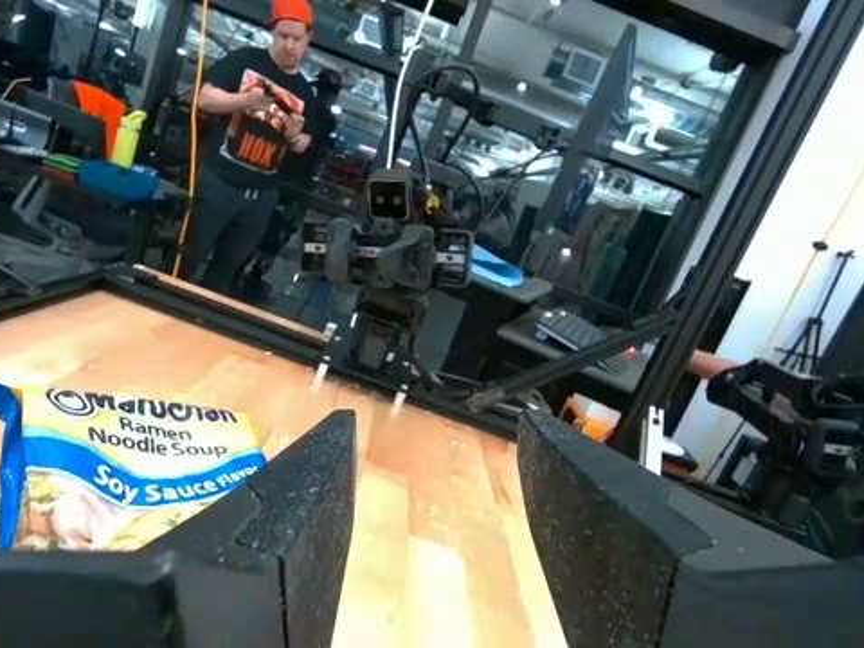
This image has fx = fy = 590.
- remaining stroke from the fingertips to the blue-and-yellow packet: 0.121 metres
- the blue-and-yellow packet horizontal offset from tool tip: left 0.125 metres
